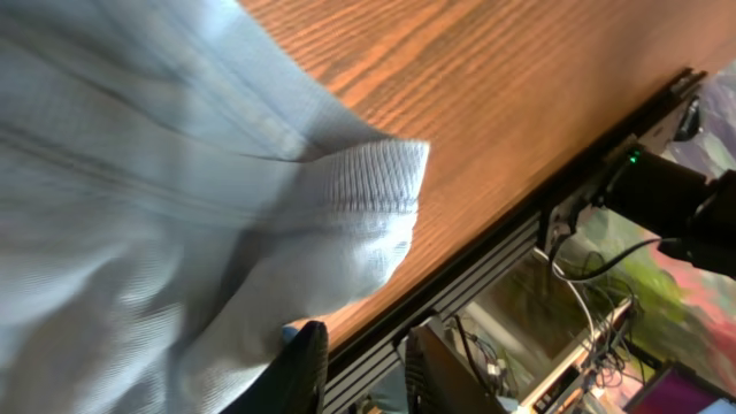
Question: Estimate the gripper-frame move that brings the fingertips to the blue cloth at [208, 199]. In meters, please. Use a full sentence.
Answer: For the jaws to reach the blue cloth at [208, 199], they need to travel 0.069 m left, 0.004 m up and 0.076 m forward.

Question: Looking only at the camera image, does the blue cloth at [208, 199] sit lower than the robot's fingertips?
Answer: No.

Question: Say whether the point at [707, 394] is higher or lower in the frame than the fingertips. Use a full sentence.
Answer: In the frame, the point at [707, 394] appears lower than the fingertips.

